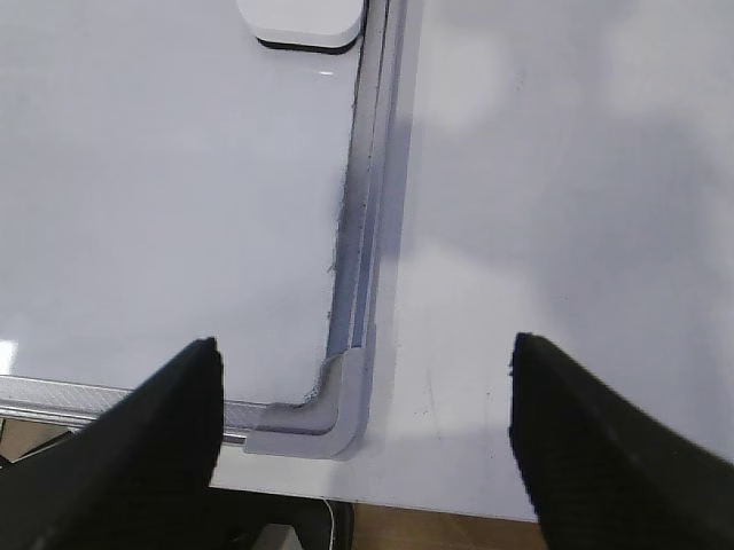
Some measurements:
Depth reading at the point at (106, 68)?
Looks like 11.9 inches.
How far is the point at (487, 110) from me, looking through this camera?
It's about 11.7 inches away.
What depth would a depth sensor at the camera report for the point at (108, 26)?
The depth is 12.1 inches.
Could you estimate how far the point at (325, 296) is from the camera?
Estimated at 10.6 inches.
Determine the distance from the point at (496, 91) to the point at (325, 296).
5.6 inches
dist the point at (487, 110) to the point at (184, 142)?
Looks like 6.3 inches.
